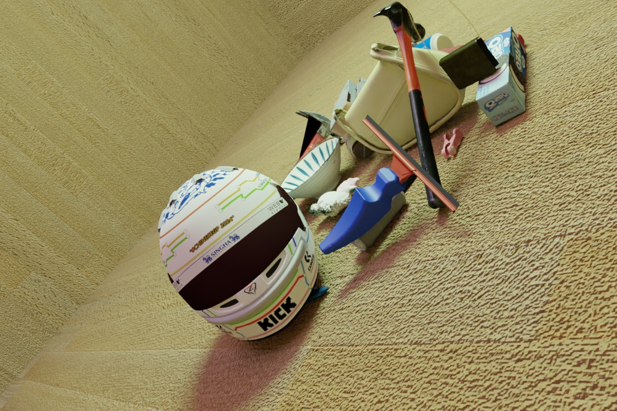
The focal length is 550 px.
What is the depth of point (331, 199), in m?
1.02
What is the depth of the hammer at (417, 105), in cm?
80.4
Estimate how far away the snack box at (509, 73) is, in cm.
88.8
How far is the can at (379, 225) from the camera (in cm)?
84.4
